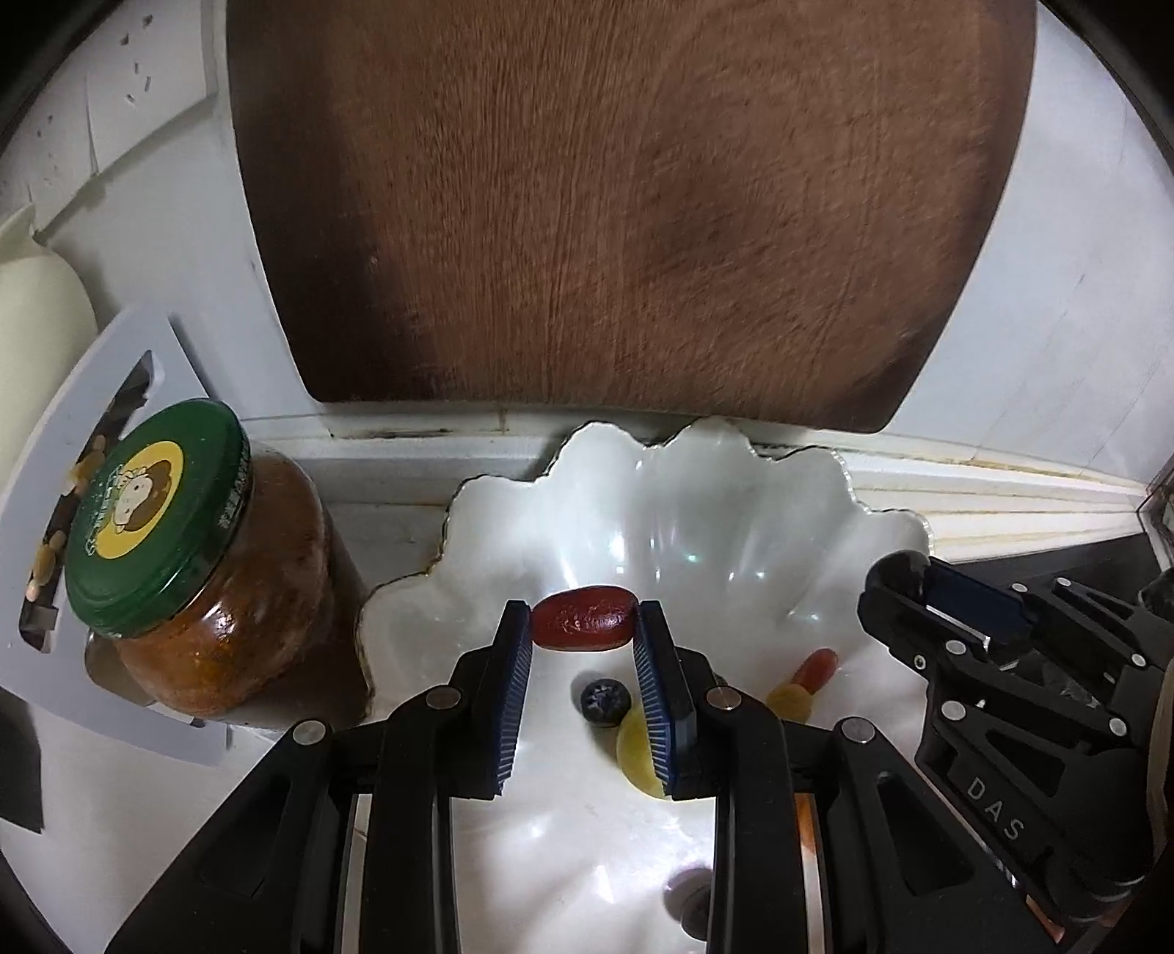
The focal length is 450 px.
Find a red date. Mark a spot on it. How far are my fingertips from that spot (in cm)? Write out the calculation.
Where the fingertips would meet: pixel (581, 616), depth ≈ 13.1 cm
Red date: pixel (588, 617), depth ≈ 12.0 cm
Forward = object depth - fingertip depth = 12.0 - 13.1 = -1.1 cm
Right of the fingertips ≈ 0.2 cm
Down from the fingertips ≈ -0.3 cm
Total distance = sqrt(forward^2 + right^2 + down^2) = sqrt((-1.1)^2 + 0.2^2 + (-0.3)^2) = 1.2 cm
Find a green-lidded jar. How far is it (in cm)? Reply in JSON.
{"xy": [205, 558], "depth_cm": 8.4}
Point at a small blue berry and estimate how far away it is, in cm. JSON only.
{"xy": [605, 700], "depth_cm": 18.2}
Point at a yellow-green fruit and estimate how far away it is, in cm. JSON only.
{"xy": [633, 753], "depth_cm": 14.8}
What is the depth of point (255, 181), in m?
0.091
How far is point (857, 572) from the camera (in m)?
0.208
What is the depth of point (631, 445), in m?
0.210
